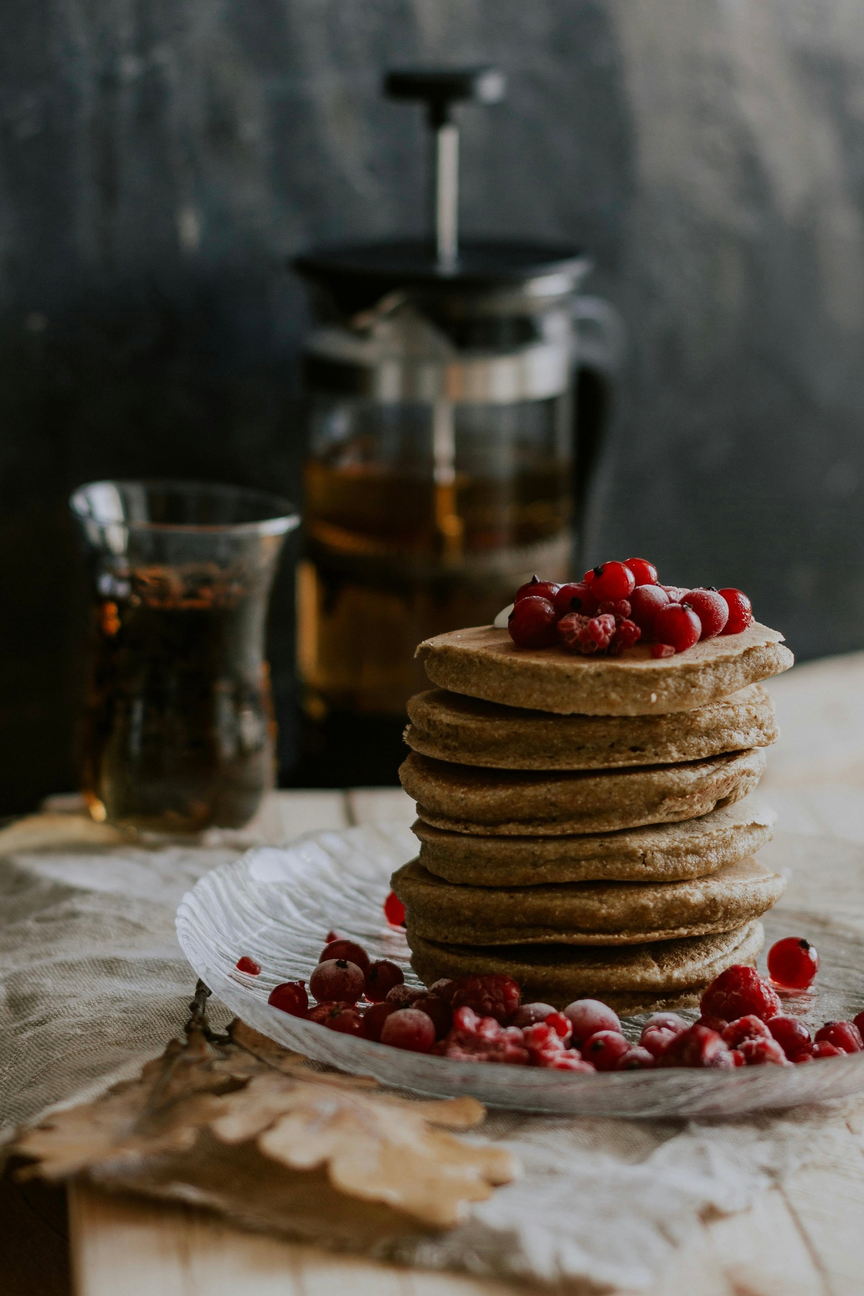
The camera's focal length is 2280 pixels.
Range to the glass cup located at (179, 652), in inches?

Approx. 26.1 inches

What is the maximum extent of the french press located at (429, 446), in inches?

Approx. 10.5 inches

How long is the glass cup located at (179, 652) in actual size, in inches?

Approx. 4.0 inches

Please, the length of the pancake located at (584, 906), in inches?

Approx. 3.4 inches

